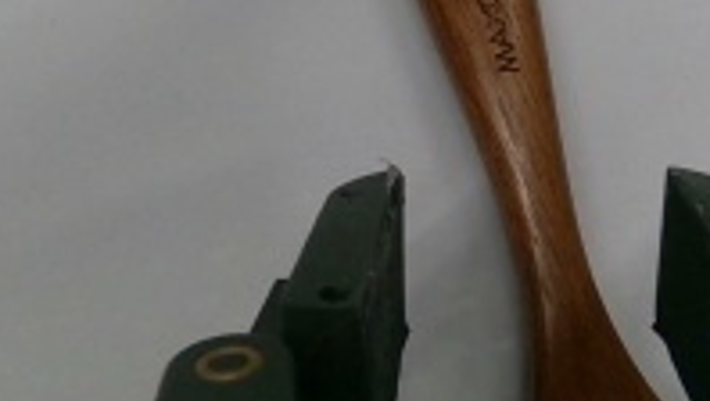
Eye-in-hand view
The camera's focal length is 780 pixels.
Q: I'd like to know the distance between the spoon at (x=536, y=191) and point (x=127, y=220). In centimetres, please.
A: about 6.8 centimetres
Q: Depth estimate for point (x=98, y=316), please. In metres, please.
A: about 0.133 metres
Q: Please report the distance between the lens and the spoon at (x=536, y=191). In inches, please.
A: about 4.8 inches
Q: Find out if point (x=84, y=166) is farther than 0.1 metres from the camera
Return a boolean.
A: true
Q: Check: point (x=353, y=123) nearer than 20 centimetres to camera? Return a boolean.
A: true
